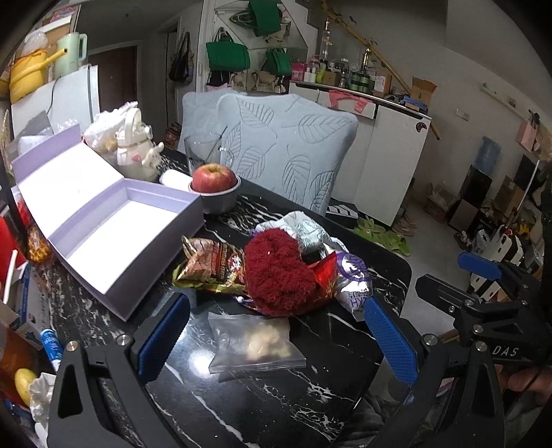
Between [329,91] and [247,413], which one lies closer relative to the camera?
[247,413]

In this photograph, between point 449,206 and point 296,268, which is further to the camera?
point 449,206

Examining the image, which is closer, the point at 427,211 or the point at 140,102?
the point at 427,211

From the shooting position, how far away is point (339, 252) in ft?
0.902

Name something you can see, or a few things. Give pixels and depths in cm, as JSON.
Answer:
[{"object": "black marble counter", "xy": [242, 407], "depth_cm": 15.5}, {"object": "red-gold packet", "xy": [326, 276], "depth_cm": 23.8}, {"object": "open lavender box", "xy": [114, 234], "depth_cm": 31.0}, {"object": "red fuzzy plush", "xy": [279, 276], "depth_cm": 20.0}, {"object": "brown snack packet", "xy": [210, 265], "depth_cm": 25.0}]

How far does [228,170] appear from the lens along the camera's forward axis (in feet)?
1.178

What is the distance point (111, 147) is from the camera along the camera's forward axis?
1.351ft

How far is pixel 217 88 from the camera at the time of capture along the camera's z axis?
160.6 centimetres

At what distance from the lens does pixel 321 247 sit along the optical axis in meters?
0.317

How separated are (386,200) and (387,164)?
299 millimetres

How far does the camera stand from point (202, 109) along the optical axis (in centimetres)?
84.9

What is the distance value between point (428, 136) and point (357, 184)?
1.295 m

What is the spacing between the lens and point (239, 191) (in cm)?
45.9

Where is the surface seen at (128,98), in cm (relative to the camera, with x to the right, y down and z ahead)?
(-250.6, -231.0, 243.0)

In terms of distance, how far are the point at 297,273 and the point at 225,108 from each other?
0.597m

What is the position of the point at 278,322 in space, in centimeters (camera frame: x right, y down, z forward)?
(0.4, 10.1, 22.5)

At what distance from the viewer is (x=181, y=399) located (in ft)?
0.490

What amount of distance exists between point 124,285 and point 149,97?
12.240ft
